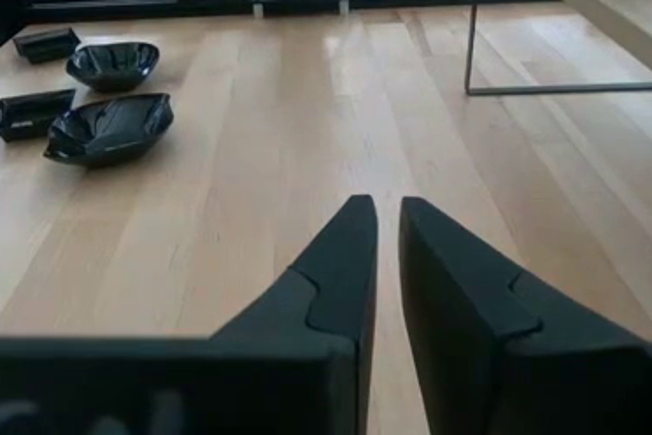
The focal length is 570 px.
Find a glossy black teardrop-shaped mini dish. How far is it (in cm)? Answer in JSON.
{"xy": [107, 132], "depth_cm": 43.6}
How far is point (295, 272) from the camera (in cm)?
7.3
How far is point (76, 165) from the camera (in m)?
0.44
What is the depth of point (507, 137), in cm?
46.0
